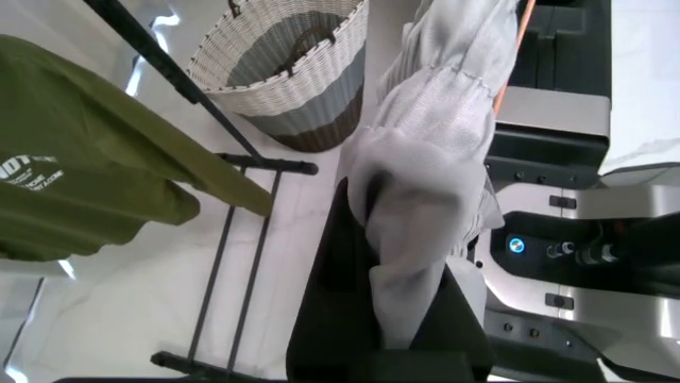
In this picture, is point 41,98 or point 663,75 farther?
point 663,75

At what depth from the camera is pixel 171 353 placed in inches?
45.32

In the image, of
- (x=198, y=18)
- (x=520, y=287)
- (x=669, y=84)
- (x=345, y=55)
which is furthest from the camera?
(x=198, y=18)

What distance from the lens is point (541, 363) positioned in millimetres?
344

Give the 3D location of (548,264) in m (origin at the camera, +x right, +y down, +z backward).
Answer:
(0.226, 0.076, -0.367)

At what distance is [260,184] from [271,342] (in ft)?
1.78

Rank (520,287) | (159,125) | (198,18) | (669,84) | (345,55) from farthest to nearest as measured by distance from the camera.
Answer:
1. (198,18)
2. (669,84)
3. (345,55)
4. (159,125)
5. (520,287)

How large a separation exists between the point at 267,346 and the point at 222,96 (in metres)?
0.78

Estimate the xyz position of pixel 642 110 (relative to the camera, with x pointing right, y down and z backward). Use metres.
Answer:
(0.968, -0.267, -1.083)

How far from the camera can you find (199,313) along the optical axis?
3.863ft

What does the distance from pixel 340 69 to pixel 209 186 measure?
0.52 m

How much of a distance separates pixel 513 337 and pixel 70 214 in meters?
0.74

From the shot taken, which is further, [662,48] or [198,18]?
[198,18]

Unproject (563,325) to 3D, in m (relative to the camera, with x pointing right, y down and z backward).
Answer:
(0.232, 0.135, -0.350)

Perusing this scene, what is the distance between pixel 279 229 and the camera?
3.983ft

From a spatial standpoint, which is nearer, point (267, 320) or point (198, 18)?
point (267, 320)

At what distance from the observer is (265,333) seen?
3.661 ft

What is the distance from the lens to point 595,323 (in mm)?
326

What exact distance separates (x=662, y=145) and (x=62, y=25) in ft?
6.69

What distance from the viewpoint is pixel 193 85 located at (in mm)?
831

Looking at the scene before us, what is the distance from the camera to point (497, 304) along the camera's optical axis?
14.08 inches

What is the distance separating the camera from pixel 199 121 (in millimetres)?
1416

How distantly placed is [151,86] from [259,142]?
0.64 metres
